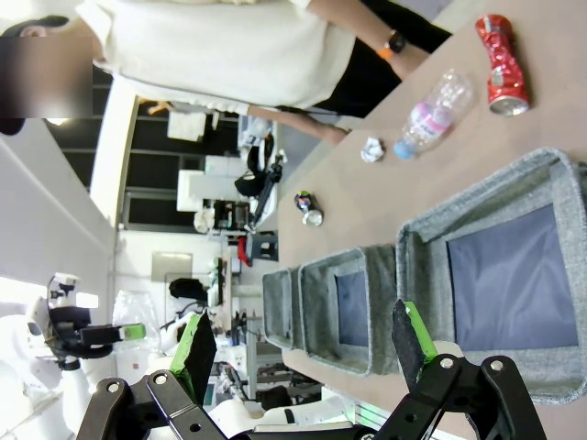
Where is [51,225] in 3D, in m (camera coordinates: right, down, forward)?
(-2.234, -0.027, 2.573)

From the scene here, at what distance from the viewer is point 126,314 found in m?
0.504

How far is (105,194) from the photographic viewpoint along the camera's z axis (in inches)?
186.03

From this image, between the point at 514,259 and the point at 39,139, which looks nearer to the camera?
the point at 514,259

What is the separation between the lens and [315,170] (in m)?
0.948

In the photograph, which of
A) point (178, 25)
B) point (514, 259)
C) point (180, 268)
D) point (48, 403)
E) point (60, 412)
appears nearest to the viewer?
point (514, 259)

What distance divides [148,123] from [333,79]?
541.2 cm

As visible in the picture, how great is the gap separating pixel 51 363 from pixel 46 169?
8.781ft

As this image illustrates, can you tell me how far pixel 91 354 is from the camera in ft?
1.528

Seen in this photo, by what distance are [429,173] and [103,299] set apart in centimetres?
483.1

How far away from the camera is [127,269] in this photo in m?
5.057

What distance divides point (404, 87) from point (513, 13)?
0.264m

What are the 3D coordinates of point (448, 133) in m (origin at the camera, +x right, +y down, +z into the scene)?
(0.236, -0.143, 0.456)

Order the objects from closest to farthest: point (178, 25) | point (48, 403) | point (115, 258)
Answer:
point (178, 25) < point (48, 403) < point (115, 258)

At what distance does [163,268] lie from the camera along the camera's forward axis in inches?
210.25

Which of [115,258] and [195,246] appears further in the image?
[195,246]

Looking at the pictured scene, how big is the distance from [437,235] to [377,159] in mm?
249

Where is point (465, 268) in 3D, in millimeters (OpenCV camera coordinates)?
(234, 54, 409)

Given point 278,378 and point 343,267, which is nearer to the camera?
point 343,267

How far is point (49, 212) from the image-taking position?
2.511 meters

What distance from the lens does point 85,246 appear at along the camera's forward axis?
354.0cm

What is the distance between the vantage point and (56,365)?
471mm

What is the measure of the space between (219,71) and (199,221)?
475.6cm
